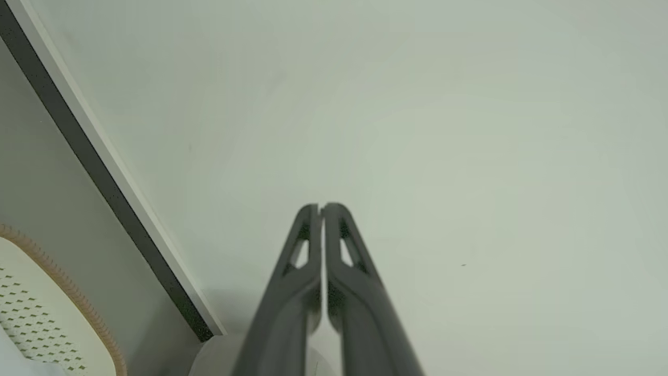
What's the spatial distance between point (480, 318) and point (486, 347) in millimeters?
approx. 98 mm

Has point (30, 294) got more than 290 mm of space between it and the camera?
yes

Tell me whether point (525, 179) is closer to the camera than point (65, 2).
no

So how far away from us is point (480, 318) in this picture in millimeters?
approx. 815 mm

Estimate how far from the lens point (223, 256) is. Answer in millimeters.
approx. 756 mm

What is the depth separation between point (185, 164) and point (486, 347), the farther of the two in millimeters?
approx. 223 mm

